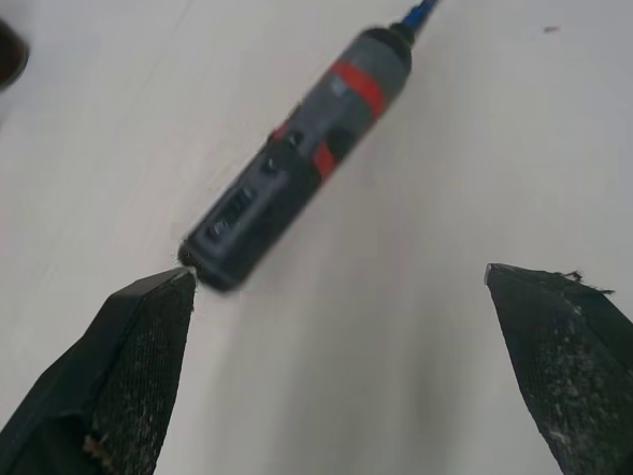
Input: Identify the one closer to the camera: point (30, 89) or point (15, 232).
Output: point (15, 232)
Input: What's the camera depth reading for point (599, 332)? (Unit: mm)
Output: 67 millimetres
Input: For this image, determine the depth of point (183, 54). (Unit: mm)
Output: 280 millimetres
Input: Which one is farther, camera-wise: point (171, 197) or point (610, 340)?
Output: point (171, 197)
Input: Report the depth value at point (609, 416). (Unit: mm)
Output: 62 millimetres
